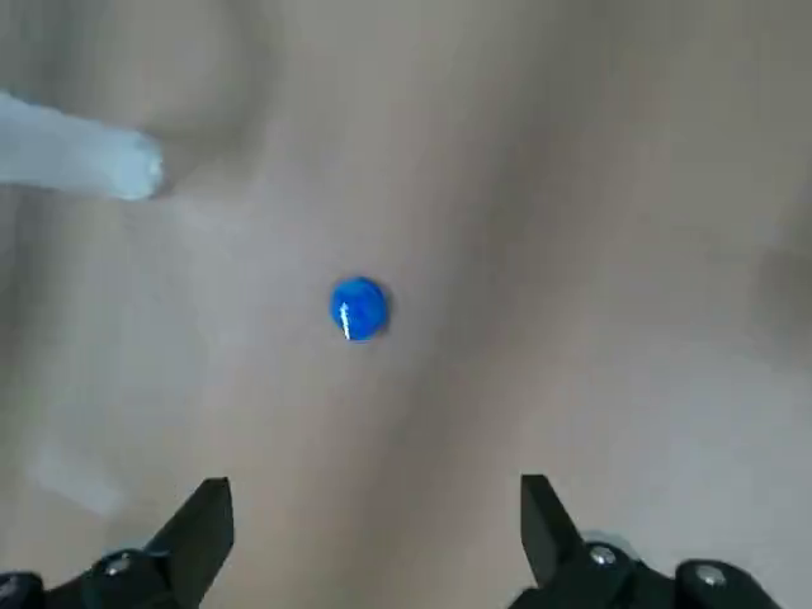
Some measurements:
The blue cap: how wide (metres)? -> 0.061
